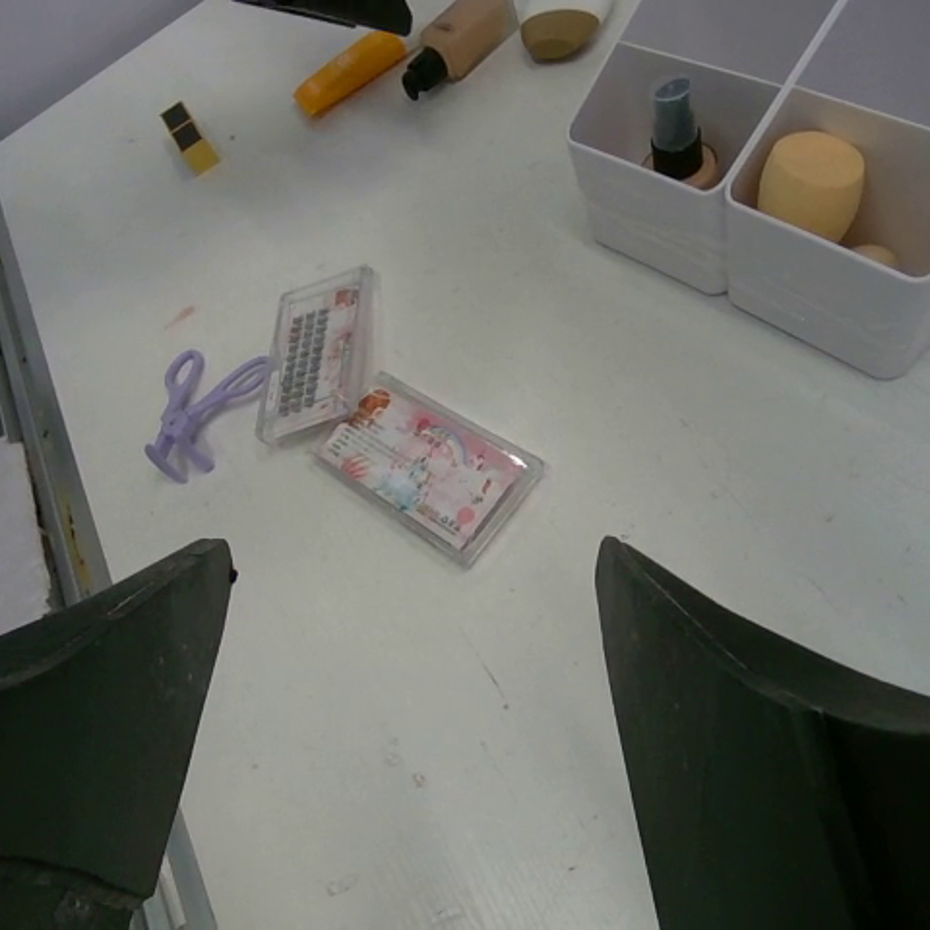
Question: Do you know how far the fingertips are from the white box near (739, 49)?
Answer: around 366 mm

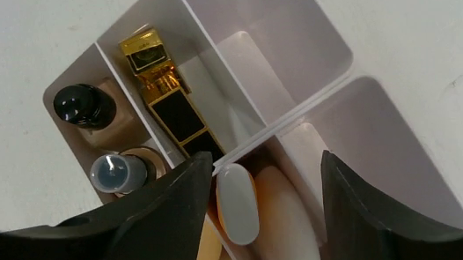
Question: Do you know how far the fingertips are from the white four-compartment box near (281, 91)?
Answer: around 139 mm

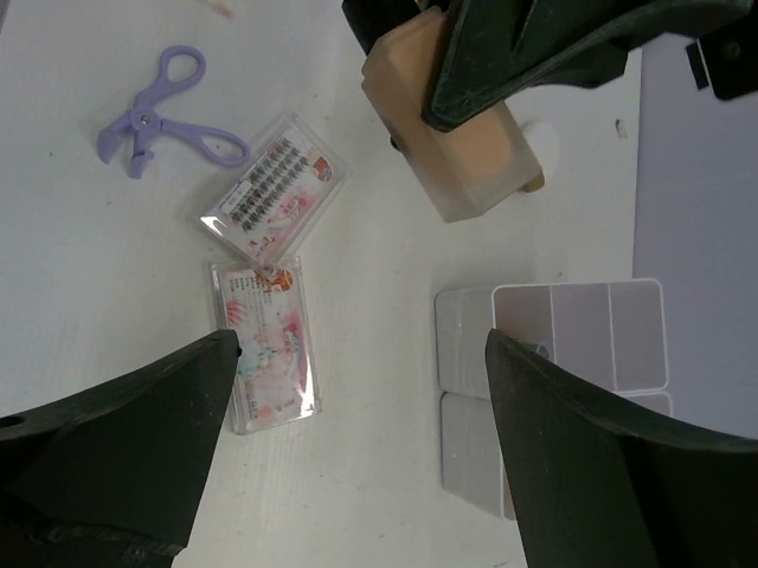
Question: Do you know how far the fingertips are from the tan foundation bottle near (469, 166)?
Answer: around 72 mm

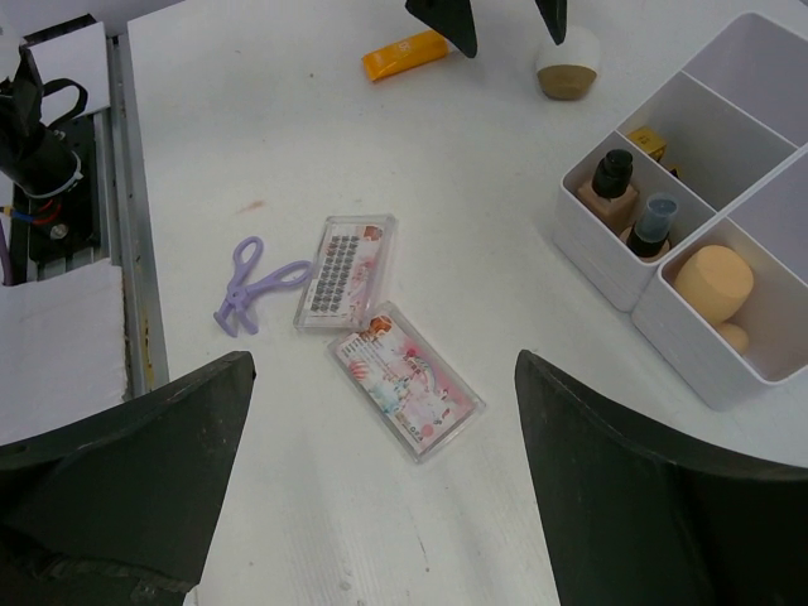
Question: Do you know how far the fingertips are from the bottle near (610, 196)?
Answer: around 258 mm

